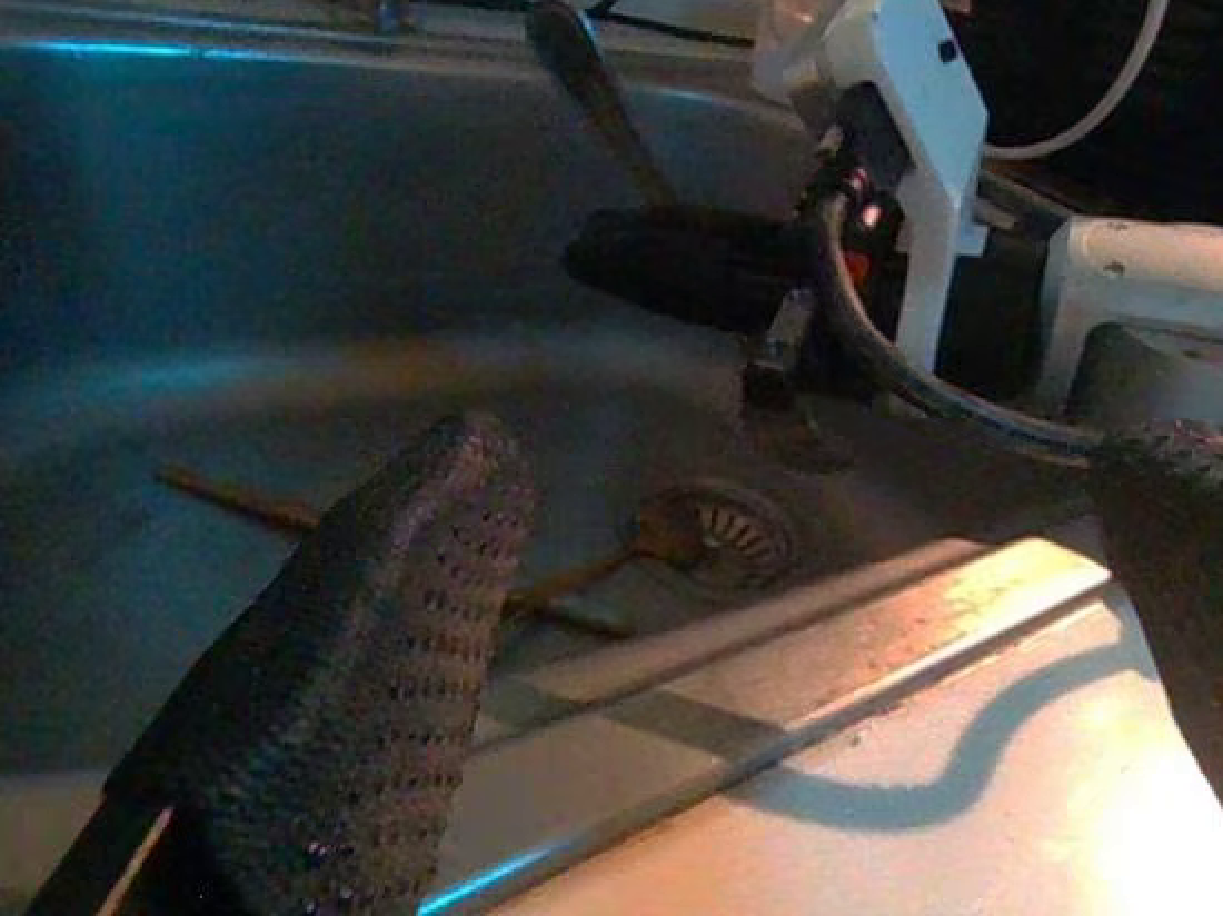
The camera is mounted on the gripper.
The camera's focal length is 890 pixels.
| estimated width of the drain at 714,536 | 8.8 cm |
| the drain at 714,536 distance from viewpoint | 47.8 cm |
